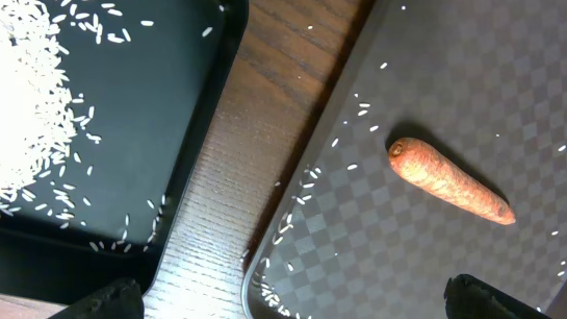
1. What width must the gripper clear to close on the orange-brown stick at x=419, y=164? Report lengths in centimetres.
2.2 centimetres
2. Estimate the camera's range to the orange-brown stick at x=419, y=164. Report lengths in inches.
8.3 inches
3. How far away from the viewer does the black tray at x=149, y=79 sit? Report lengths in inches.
7.3 inches
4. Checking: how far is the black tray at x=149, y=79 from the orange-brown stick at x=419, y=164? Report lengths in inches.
6.6 inches
